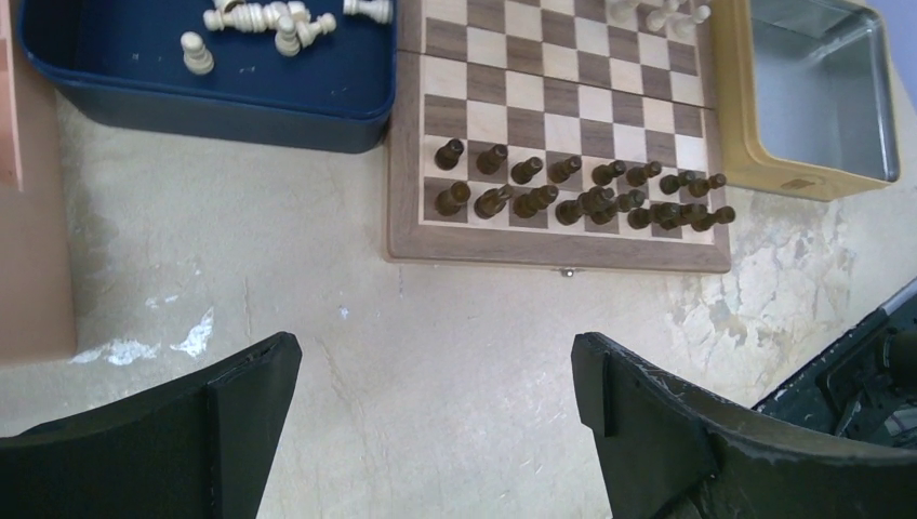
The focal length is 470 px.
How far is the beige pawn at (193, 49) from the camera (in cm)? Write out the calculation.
Physical span ~ 2.6 cm
Edge pixels: (185, 33), (205, 73)
Apparent span = sqrt((205 - 185)**2 + (73 - 33)**2) = 45 px
Depth = focal length * physical span / apparent span = 470 * 2.6 / 45 = 27.2 cm
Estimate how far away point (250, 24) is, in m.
0.300
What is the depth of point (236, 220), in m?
0.293
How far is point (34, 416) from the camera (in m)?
0.247
